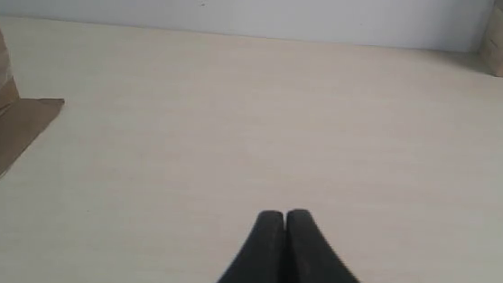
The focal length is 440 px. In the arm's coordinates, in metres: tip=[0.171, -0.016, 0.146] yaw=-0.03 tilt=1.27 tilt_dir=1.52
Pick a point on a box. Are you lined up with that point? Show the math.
Box: pixel (19, 119)
Spot straight below the gripper: below the image
Offset right in the image ≈ -0.240 m
Offset up in the image ≈ 0.279 m
Image right, in the arm's axes = (cos(yaw), sin(yaw)) = (cos(-0.03), sin(-0.03)) = (1.000, -0.030)
Image up, in the arm's axes = (-sin(yaw), cos(yaw)) = (0.030, 1.000)
Move = offset right * image right + offset up * image up = -0.240 * (1.000, -0.030) + 0.279 * (0.030, 1.000) = (-0.232, 0.286) m
Goal = tip + move = (0.171, -0.016) + (-0.232, 0.286) = (-0.061, 0.270) m
Length of the move = sqrt((-0.232)^2 + 0.286^2) = 0.368 m
Lined up (within 0.02 m)? 0.368 >= 0.02, so no
